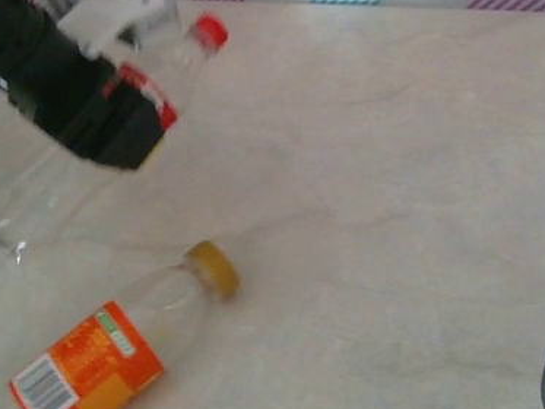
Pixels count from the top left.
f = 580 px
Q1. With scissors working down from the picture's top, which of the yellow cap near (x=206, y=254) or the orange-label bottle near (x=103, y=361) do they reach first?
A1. the yellow cap

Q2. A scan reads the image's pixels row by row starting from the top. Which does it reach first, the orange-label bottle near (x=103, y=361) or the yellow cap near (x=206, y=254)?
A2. the yellow cap

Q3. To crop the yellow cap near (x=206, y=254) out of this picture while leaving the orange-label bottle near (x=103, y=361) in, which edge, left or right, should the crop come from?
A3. right

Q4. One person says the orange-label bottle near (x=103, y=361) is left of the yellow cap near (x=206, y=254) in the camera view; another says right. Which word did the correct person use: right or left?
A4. left

